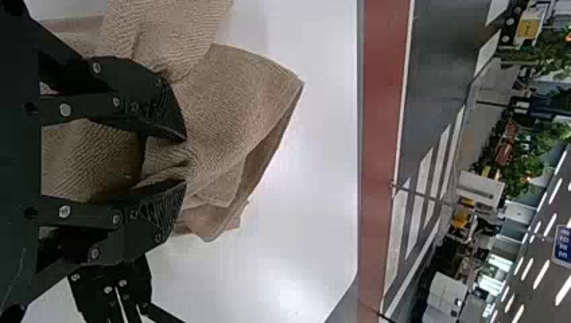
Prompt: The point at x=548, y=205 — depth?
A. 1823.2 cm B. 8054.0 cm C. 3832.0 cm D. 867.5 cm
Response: D. 867.5 cm

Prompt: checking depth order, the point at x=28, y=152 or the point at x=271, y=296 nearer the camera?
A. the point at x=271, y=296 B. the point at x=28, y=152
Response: B. the point at x=28, y=152

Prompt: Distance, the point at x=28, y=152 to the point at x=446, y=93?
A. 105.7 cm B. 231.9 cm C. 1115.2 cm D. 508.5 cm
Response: D. 508.5 cm

